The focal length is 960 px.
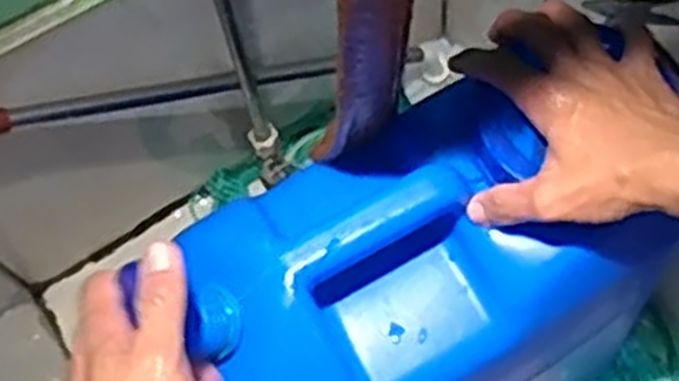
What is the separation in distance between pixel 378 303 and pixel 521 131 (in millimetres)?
133

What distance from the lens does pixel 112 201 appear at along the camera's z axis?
1.009 m

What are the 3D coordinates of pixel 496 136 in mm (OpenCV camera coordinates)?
(90, -31, 543)

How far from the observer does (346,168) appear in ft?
2.051

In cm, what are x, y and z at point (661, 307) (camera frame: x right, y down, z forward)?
(31.3, 11.4, 91.3)

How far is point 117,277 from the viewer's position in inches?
19.50

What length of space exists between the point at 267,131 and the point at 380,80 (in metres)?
0.392

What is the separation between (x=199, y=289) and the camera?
0.538 m

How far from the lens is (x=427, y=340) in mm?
565

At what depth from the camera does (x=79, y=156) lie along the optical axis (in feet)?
3.284

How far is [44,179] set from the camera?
1004mm

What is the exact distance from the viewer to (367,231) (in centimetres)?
52.7

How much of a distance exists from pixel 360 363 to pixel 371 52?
194 millimetres

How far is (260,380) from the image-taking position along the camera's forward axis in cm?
53.2

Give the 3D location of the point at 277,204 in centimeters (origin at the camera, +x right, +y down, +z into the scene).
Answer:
(-3.7, 0.8, 61.4)
